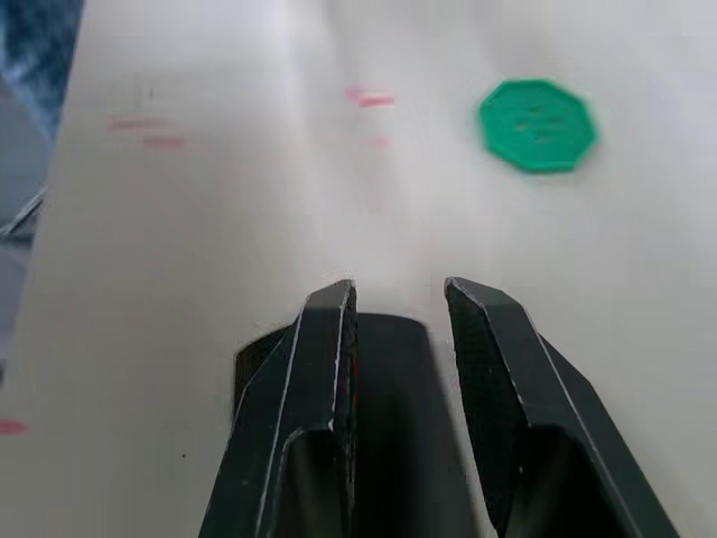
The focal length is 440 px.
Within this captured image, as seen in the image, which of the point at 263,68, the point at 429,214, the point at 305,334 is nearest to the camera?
the point at 305,334

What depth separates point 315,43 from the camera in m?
0.192

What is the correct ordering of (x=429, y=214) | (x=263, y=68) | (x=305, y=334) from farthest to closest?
1. (x=263, y=68)
2. (x=429, y=214)
3. (x=305, y=334)

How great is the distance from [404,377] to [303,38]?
16.0 centimetres

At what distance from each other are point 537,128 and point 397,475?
13.4cm

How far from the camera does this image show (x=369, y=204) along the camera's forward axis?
0.514ft

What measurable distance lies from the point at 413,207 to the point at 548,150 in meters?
0.054

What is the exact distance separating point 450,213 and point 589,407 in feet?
0.331

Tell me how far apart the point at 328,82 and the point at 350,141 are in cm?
3.3

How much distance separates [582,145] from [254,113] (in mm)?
126

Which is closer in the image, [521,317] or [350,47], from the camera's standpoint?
[521,317]

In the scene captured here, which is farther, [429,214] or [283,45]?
[283,45]

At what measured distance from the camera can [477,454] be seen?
0.247ft

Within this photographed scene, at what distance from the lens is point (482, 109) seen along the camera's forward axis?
0.557ft

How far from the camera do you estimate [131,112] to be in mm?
176

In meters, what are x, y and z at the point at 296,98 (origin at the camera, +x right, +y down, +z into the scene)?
(-0.025, -0.069, 0.178)

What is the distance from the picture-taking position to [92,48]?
19.2cm

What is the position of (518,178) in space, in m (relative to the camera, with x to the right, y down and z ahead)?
(0.058, -0.032, 0.158)

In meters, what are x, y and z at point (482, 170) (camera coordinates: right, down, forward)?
(0.046, -0.035, 0.160)

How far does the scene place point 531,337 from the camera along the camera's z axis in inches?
2.69

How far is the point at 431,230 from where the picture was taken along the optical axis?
0.151 meters

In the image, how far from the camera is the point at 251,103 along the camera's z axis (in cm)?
17.7

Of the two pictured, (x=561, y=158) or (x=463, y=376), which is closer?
(x=463, y=376)
